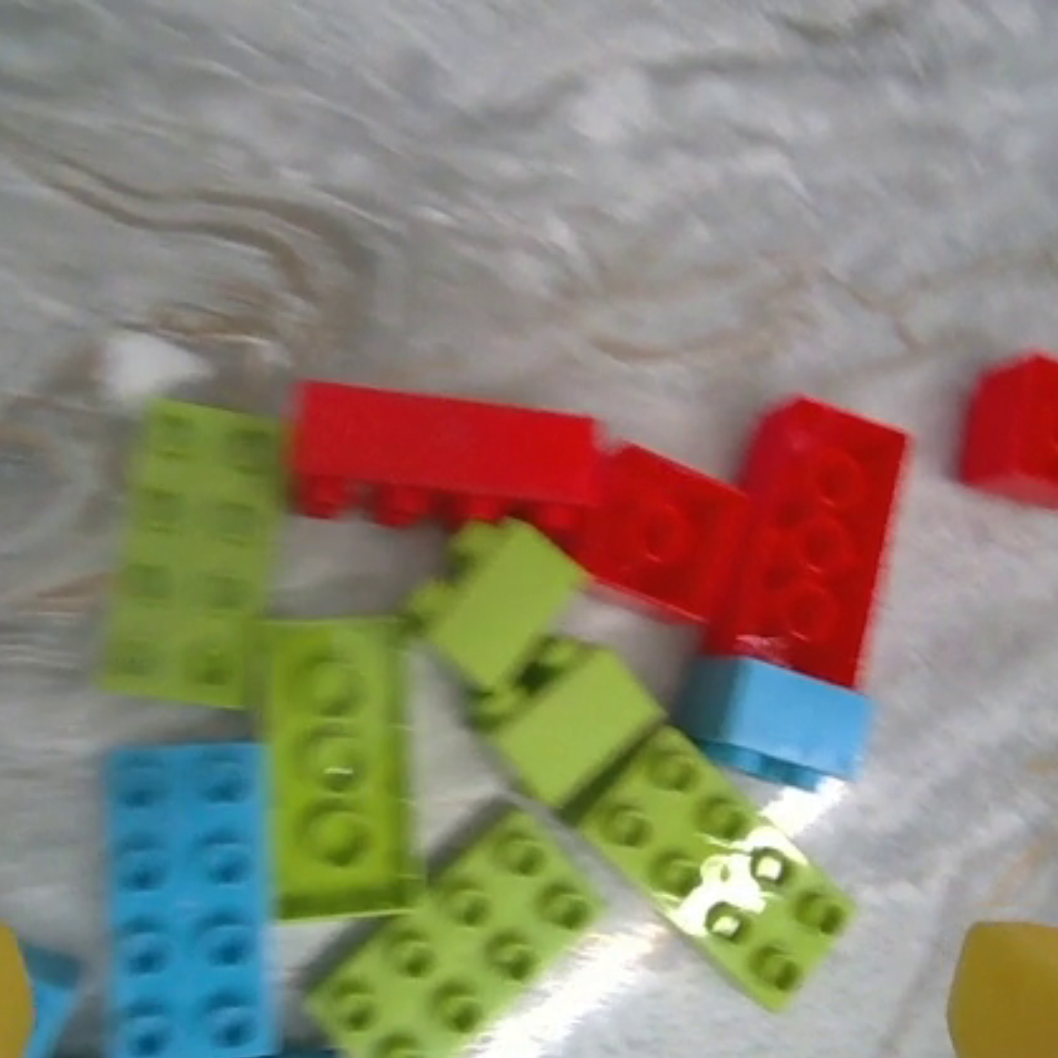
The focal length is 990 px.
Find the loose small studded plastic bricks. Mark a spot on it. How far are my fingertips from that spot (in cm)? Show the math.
Where the fingertips would meet: pixel (487, 978), depth ≈ 9.3 cm
Loose small studded plastic bricks: pixel (336, 764), depth ≈ 21.4 cm
Forward = object depth − fingertip depth = 21.4 − 9.3 = 12.1 cm
Right of the fingertips ≈ -3.1 cm
Down from the fingertips ≈ -0.1 cm
Straight-line distance = √(forward² + right² + down²) = √(12.1² + (-3.1)² + (-0.1)²) = 12.5 cm
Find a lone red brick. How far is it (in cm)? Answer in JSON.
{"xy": [1044, 429], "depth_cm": 24.1}
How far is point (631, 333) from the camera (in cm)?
24.4
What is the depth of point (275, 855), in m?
0.211
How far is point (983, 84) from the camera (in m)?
0.270
